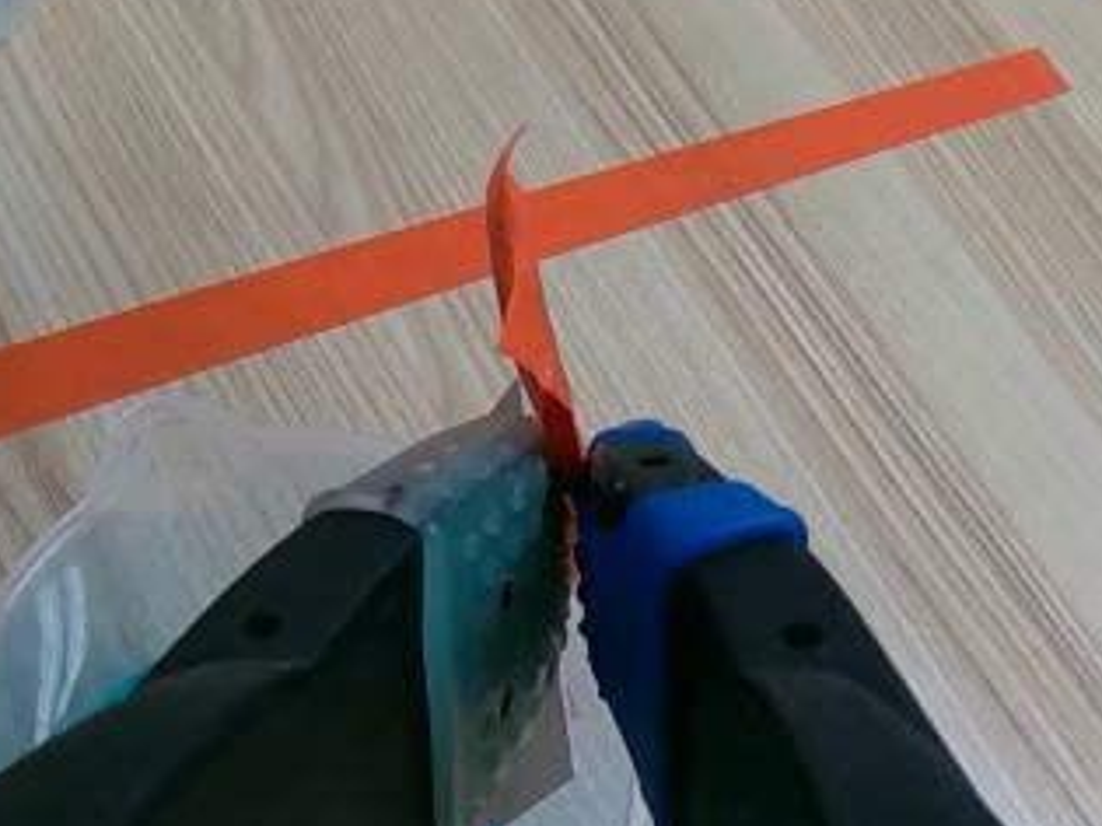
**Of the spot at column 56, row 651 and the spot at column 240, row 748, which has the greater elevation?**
the spot at column 240, row 748

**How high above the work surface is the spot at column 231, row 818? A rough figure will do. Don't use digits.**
nineteen centimetres

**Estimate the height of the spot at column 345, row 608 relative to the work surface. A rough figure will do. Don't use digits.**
eighteen centimetres

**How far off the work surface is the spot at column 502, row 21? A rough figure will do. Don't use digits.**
zero centimetres

